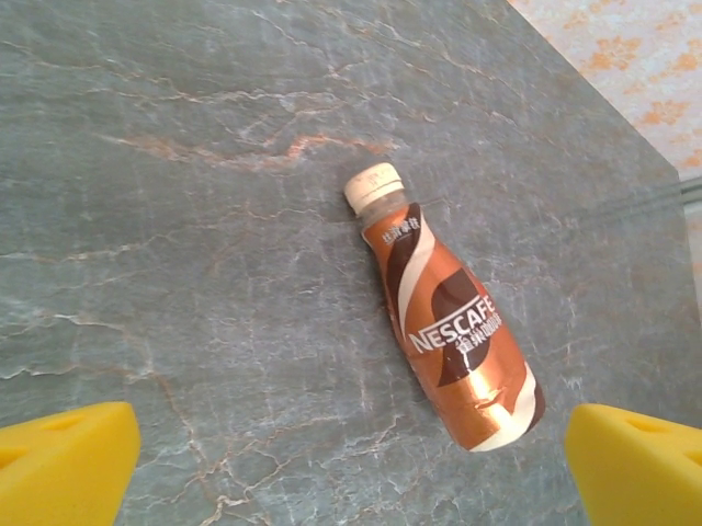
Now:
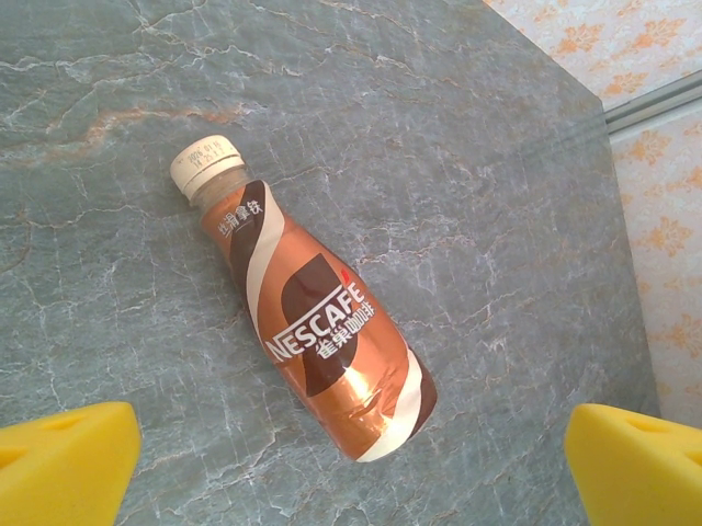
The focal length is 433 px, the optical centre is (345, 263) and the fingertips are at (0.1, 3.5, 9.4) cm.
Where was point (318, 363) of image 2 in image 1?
[456, 357]
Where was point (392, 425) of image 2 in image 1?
[509, 421]
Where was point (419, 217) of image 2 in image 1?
[517, 255]
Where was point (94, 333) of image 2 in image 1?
[281, 306]
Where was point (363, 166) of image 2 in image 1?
[476, 203]
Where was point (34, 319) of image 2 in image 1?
[245, 287]
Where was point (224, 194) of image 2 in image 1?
[391, 210]
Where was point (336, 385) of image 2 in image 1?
[468, 377]
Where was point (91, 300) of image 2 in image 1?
[281, 280]
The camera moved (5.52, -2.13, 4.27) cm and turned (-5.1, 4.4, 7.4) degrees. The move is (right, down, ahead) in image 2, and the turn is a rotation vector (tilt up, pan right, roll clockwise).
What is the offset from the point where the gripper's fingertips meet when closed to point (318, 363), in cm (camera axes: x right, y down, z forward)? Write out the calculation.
In image 1: (456, 357)
Lens distortion: small
Corrected for the turn = (456, 357) rotated by (5.1, -4.4, -7.4) degrees = (428, 304)
Shift in x = 428 - 318 = 110 px
Pixels from centre = 428 - 345 = 83 px
Depth = (focal length * move right - pixels from centre * move ahead) / shift = (433 * 5.52 - 83 * 4.27) / 110 = (2390.16 - 354.41) / 110 = 2035.75 / 110 = 18.5 cm
Right of the camera = (x - centre x) * depth / focal length = (318 - 345) * 18.5 / 433 = -1.2 cm
Down from the camera = (y - centre y) * depth / focal length = (363 - 263) * 18.5 / 433 = 4.3 cm
From the fingertips = (right, down, depth) - fingertips = (-1.2, 4.3, 18.5) - (0.1, 3.5, 9.4) = (-1.3, 0.8, 9.1) cm
Between the fingers? no
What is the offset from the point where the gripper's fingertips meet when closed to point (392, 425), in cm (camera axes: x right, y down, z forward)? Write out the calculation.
In image 1: (509, 421)
Lens distortion: small
Corrected for the turn = (509, 421) rotated by (5.1, -4.4, -7.4) degrees = (484, 356)
Shift in x = 484 - 392 = 92 px
Pixels from centre = 484 - 345 = 139 px
Depth = (focal length * move right - pixels from centre * move ahead) / shift = (433 * 5.52 - 139 * 4.27) / 92 = (2390.16 - 593.53) / 92 = 1796.63 / 92 = 19.5 cm
Right of the camera = (x - centre x) * depth / focal length = (392 - 345) * 19.5 / 433 = 2.1 cm
Down from the camera = (y - centre y) * depth / focal length = (425 - 263) * 19.5 / 433 = 7.3 cm
From the fingertips = (right, down, depth) - fingertips = (2.1, 7.3, 19.5) - (0.1, 3.5, 9.4) = (2.0, 3.8, 10.1) cm
Between the fingers? no
